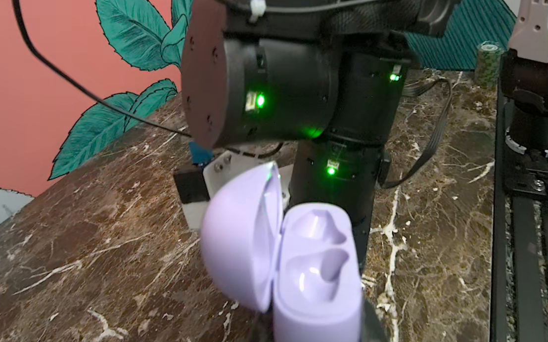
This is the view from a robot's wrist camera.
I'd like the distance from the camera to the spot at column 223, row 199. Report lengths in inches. approximately 3.3 inches
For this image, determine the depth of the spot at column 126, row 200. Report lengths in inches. approximately 22.9 inches
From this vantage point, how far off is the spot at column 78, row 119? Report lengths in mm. approximately 730 millimeters
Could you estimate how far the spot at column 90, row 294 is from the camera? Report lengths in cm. approximately 45.8 centimeters
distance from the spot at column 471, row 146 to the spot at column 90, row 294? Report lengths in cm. approximately 54.5 centimeters
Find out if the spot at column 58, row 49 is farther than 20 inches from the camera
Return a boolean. true
